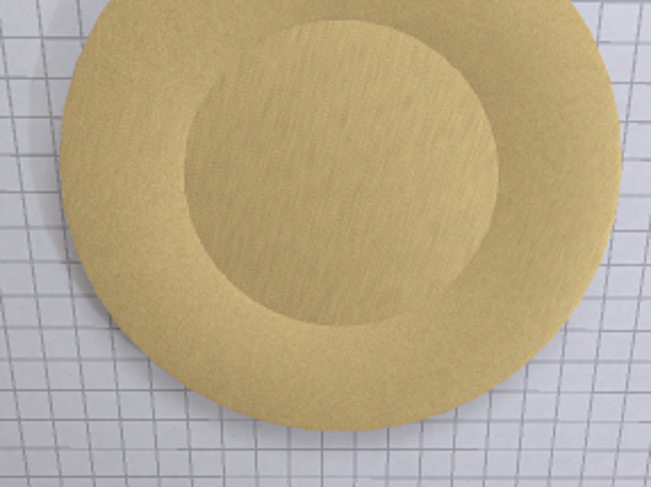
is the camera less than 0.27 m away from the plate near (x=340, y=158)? no
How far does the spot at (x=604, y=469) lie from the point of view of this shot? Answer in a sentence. From the look of it, the spot at (x=604, y=469) is 0.470 m from the camera.
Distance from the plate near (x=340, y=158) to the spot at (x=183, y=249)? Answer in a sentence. The straight-line distance between the spot at (x=183, y=249) and the plate near (x=340, y=158) is 0.090 m.
